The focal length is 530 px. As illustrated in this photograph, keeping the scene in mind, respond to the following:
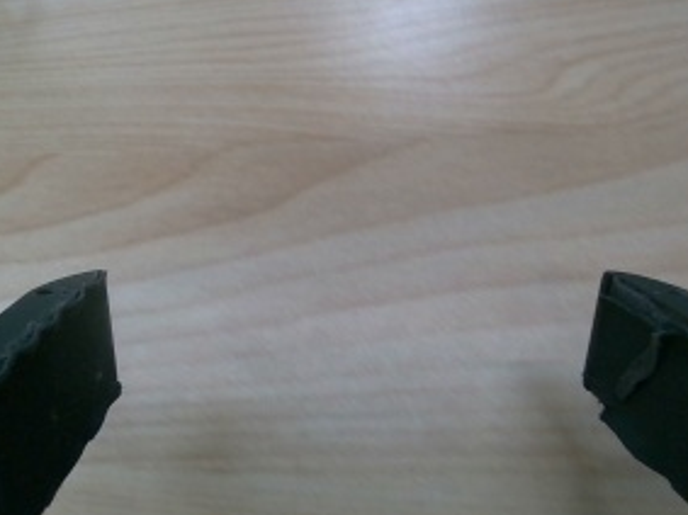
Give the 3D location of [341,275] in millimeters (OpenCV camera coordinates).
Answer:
(-1, 4, 128)

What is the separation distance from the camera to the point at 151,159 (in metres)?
0.149

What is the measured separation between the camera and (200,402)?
11.6 cm

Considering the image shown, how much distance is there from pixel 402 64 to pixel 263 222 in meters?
0.065

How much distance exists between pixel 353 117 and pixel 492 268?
0.190ft

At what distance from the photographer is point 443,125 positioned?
14.7 cm

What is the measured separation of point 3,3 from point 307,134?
138 mm

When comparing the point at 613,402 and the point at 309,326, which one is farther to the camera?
the point at 309,326

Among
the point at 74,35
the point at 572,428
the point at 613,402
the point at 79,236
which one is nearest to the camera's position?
the point at 613,402

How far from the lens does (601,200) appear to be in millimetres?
133

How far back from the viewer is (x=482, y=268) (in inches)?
4.99

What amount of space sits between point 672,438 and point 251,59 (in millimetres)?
145

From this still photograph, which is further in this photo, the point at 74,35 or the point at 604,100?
the point at 74,35

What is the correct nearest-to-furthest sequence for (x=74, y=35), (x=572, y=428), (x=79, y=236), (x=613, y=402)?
(x=613, y=402) < (x=572, y=428) < (x=79, y=236) < (x=74, y=35)

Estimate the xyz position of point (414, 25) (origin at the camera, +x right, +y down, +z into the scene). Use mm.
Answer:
(21, -72, 165)

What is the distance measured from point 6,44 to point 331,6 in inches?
4.54

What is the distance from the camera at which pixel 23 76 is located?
16.9cm

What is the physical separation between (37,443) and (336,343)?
0.067 meters

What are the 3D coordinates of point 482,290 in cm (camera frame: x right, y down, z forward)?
(3.2, 0.8, 12.4)

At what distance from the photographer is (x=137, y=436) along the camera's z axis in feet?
0.373

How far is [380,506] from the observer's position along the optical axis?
0.105 metres

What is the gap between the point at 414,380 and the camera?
116 millimetres

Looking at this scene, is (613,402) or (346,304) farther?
(346,304)
